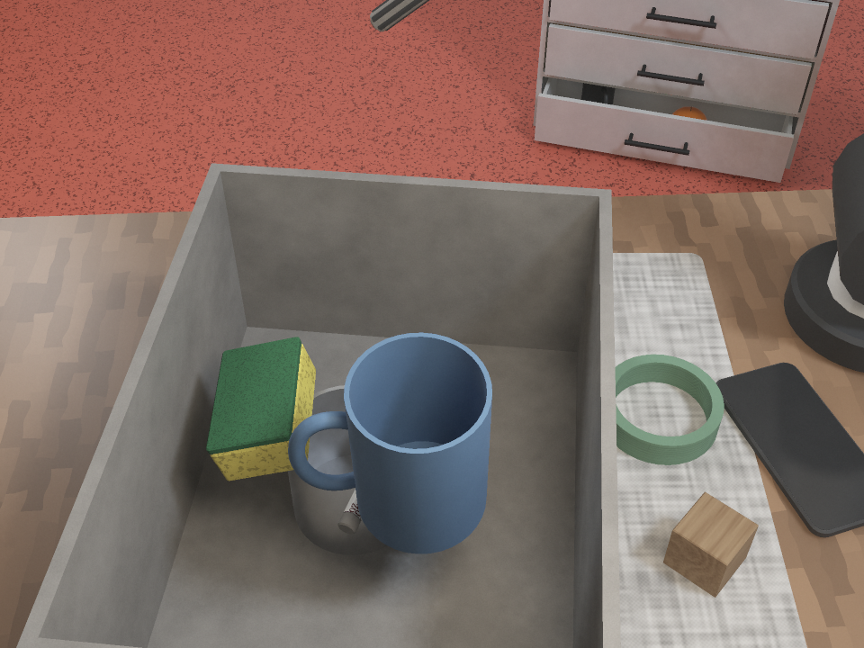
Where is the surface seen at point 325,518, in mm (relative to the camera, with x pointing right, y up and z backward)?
(-73, -134, -742)

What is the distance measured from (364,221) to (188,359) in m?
0.172

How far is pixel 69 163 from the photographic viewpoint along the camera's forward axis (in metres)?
2.299

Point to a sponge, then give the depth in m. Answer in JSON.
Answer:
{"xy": [260, 407], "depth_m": 0.712}

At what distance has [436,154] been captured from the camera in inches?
91.52

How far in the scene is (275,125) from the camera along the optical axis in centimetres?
239.7

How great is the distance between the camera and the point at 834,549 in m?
0.777

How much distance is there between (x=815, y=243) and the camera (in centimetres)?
101.0

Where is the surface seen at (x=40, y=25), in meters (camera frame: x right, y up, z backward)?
(-0.975, 0.744, -2.691)

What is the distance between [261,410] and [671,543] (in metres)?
0.296

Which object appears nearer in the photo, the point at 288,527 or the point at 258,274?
the point at 288,527

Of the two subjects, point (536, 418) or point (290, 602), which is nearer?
point (290, 602)

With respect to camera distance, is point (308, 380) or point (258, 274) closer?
point (308, 380)

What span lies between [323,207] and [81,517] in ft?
1.053

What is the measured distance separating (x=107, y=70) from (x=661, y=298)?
1952 mm

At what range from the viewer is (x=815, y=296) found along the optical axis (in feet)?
2.985

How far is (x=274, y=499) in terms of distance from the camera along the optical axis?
2.631 feet

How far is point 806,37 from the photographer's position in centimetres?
206.6
